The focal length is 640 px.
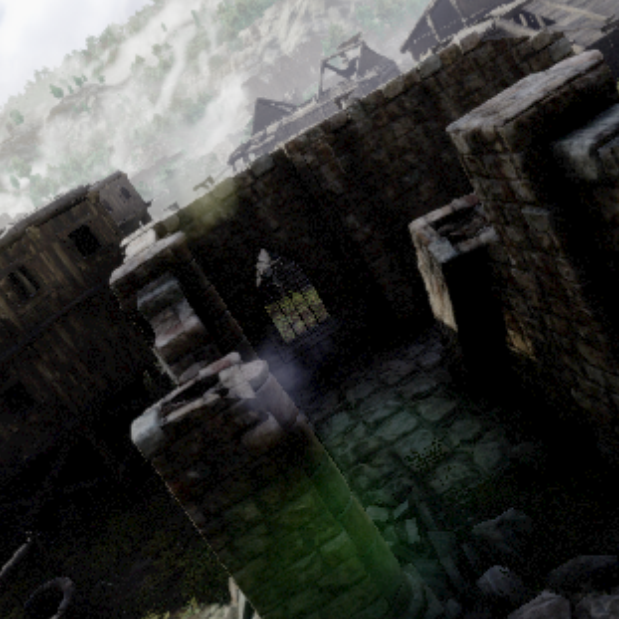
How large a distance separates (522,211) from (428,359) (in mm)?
8797

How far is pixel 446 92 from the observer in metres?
17.3

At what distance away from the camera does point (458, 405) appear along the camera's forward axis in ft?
45.2

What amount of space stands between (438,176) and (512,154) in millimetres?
11046

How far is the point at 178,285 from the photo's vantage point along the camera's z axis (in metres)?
10.9

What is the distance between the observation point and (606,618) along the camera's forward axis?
22.8 ft

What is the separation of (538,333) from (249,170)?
8.96m

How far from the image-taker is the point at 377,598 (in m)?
7.71

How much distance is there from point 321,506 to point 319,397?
9.83 m

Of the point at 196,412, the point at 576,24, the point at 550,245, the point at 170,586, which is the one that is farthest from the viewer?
the point at 576,24

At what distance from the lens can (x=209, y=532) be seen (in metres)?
6.98

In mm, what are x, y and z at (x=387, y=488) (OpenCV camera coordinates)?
(1409, 3391, 12652)

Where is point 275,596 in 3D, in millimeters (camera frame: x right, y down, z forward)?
(-420, 3206, 7359)

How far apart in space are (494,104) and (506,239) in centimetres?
168

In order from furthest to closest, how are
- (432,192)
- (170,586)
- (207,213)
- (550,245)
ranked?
(432,192) > (207,213) > (170,586) > (550,245)

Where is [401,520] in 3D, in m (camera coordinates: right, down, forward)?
(1.45, 3.47, 11.03)

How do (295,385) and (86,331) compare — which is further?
(86,331)

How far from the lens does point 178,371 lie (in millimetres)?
10020

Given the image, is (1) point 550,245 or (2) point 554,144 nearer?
(2) point 554,144

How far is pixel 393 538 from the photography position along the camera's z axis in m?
10.5

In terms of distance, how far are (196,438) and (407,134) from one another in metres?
12.8

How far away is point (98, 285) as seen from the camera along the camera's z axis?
19.6 metres

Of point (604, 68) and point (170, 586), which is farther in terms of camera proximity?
point (170, 586)
